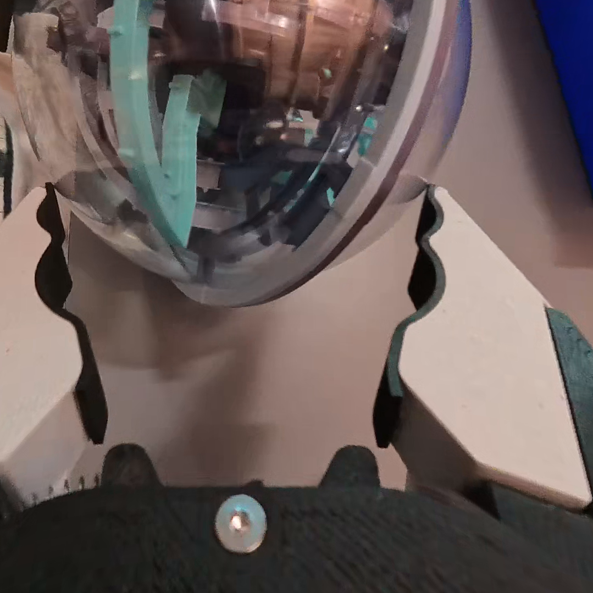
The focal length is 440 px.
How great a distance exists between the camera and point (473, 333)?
8.5 cm

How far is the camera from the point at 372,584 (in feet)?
0.174

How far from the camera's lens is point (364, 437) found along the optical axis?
9.23 inches

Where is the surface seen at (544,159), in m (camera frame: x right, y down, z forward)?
(0.154, -0.091, 0.292)

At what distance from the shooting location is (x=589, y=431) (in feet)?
0.242

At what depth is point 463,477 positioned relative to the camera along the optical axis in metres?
0.070

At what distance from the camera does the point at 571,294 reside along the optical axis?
280 mm

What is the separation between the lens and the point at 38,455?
64 millimetres

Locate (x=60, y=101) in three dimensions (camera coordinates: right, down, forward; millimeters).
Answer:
(-62, -51, 101)

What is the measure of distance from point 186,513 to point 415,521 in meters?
0.026

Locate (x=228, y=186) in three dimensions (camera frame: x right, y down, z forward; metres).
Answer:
(-0.018, -0.029, 0.106)

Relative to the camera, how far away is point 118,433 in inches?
8.01

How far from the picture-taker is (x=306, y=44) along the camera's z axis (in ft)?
0.303
